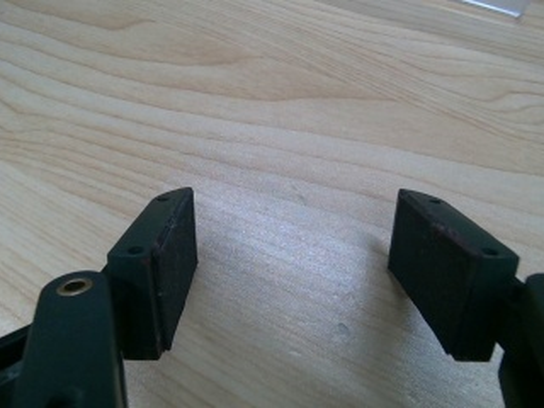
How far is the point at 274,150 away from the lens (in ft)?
0.41

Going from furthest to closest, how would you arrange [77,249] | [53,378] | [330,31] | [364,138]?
[330,31] → [364,138] → [77,249] → [53,378]

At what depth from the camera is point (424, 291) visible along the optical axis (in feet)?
0.27

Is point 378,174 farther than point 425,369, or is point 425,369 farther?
point 378,174

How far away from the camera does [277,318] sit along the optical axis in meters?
0.10

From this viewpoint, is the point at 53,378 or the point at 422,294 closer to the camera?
the point at 53,378

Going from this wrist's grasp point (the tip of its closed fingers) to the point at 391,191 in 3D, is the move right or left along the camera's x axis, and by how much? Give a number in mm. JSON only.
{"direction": "right", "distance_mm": 32}

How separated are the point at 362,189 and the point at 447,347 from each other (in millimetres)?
58

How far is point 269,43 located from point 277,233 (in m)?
0.09

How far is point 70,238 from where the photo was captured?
109 millimetres

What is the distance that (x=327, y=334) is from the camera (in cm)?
9.8

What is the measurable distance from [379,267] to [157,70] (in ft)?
0.36

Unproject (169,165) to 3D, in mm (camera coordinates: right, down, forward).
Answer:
(-34, -13, 122)

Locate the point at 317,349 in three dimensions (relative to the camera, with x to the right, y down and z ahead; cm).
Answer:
(1.2, 3.8, 9.6)

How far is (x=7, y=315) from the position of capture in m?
0.10

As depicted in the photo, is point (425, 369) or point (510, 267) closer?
point (510, 267)

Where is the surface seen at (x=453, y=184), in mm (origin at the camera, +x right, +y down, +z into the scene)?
(59, -6, 121)

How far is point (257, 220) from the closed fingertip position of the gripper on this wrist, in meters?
0.01

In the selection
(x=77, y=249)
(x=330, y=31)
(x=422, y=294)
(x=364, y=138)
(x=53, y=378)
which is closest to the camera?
(x=53, y=378)

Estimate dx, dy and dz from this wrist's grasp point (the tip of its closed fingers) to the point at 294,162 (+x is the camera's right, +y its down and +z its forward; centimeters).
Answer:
(0.1, -2.2, 1.2)

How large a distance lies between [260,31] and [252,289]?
0.11 m

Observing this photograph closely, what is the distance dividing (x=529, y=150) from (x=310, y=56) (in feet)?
0.28

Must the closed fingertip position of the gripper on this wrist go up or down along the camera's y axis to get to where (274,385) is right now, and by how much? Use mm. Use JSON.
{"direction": "down", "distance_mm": 37}

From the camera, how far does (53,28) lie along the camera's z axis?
0.515ft

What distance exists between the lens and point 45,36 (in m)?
0.15

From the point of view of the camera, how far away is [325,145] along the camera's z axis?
0.13 m

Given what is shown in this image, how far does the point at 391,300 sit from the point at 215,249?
52 mm
